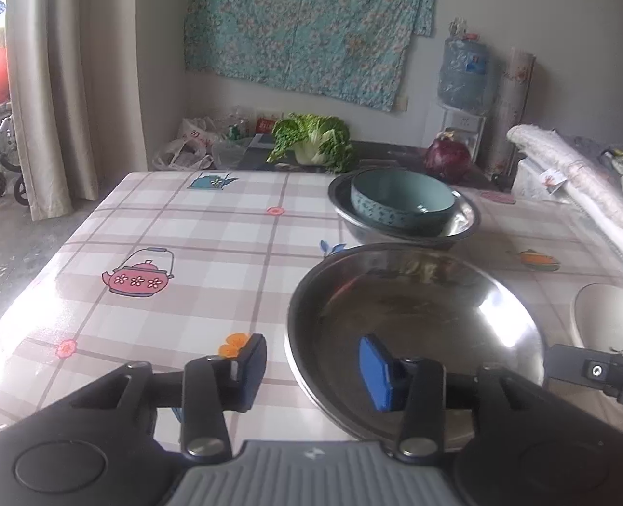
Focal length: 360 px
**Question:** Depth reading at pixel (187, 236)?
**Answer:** 37.7 cm

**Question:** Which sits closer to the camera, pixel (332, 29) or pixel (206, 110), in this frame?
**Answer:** Pixel (332, 29)

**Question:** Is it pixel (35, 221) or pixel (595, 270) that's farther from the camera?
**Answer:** Pixel (35, 221)

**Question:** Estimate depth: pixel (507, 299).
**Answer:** 26.6 cm

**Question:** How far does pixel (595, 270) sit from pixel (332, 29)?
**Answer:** 185.4 cm

